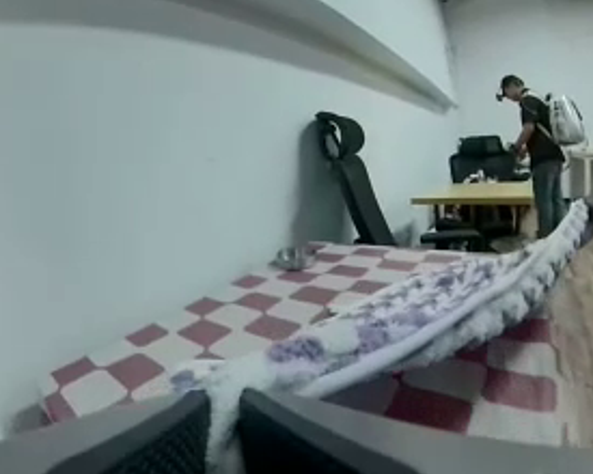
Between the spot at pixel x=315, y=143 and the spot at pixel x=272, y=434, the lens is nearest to the spot at pixel x=272, y=434.
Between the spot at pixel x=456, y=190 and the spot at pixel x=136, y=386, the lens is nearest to the spot at pixel x=136, y=386.
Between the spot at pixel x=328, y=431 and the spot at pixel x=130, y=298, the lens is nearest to the spot at pixel x=328, y=431.
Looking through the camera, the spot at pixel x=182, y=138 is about 25.6 in away.
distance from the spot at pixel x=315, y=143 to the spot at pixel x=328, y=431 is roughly 45.1 in
